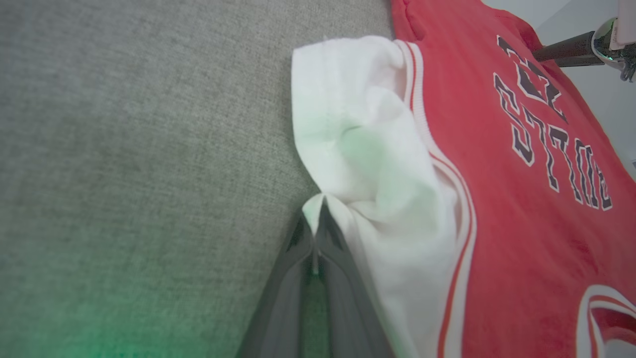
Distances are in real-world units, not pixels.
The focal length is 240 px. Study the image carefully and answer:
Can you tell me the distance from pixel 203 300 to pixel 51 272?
0.04 metres

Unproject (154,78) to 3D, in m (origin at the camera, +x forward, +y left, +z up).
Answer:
(0.079, 0.052, 0.031)

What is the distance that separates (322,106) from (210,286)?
0.07m

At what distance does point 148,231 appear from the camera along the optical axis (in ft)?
0.23

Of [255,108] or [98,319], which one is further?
[255,108]

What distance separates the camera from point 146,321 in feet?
0.21

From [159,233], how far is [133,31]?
68mm

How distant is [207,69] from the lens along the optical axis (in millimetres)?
86

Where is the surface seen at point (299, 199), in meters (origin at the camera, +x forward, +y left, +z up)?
(0.086, 0.005, -0.009)

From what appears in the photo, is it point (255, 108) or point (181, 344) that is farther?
point (255, 108)

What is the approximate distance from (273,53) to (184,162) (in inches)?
2.14

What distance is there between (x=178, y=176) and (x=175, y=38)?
50 mm

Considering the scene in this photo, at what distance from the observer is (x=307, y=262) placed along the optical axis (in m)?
0.07

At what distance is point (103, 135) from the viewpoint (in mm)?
70

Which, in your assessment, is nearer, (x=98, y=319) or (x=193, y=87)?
(x=98, y=319)

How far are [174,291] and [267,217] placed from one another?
3.3 cm

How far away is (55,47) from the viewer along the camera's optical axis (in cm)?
7.1

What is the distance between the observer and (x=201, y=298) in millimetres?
70

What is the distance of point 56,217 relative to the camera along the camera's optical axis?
0.06m

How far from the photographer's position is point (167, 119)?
0.08 m

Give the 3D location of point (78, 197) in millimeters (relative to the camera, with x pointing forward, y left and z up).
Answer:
(65, 64, -7)
